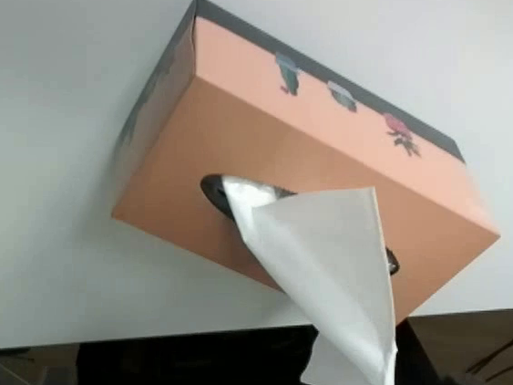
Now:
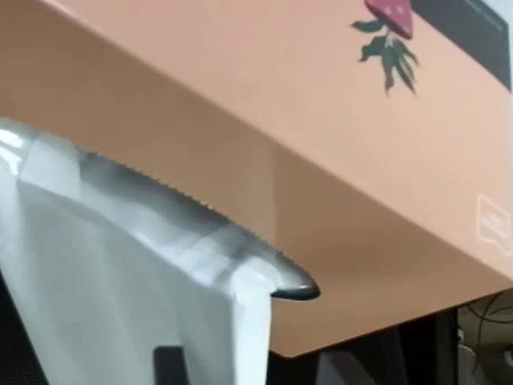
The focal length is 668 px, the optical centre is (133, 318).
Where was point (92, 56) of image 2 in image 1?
[292, 138]
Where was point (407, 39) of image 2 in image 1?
[411, 140]
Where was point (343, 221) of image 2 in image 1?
[406, 211]
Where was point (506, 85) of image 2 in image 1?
[462, 161]
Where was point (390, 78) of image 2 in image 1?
[409, 152]
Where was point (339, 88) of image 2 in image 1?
[389, 153]
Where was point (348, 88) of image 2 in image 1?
[393, 154]
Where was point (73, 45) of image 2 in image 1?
[285, 134]
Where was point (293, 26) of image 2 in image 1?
[362, 131]
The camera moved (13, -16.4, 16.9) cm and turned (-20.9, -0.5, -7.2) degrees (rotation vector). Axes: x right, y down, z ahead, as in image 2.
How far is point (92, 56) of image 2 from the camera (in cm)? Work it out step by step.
Match in image 1: (292, 138)
Lens distortion: small
With the camera's turn undone = (292, 138) rotated by (20.9, 0.5, 7.2) degrees = (371, -139)
Parallax in x = 371 − 92 = 279 px
Pixels from centre = 371 − 133 = 238 px
Depth = (focal length × move right − pixels from centre × move ahead) ÷ parallax = (668 × 13 − 238 × 16.9) ÷ 279 = (8684 − 4022.2) ÷ 279 = 4661.8 ÷ 279 = 16.7 cm
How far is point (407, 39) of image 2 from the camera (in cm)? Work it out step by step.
Match in image 1: (411, 140)
Lens distortion: small
With the camera's turn undone = (411, 140) rotated by (20.9, 0.5, 7.2) degrees = (509, -117)
Parallax in y = -117 − 39 = -156 px
Pixels from centre = -117 − 318 = -435 px
Depth = (focal length × move down − pixels from centre × move ahead) ÷ parallax = (668 × (-16.4) − (-435) × 16.9) ÷ (-156) = (-10955.2 − (-7351.5)) ÷ (-156) = -3603.7 ÷ (-156) = 23.1 cm
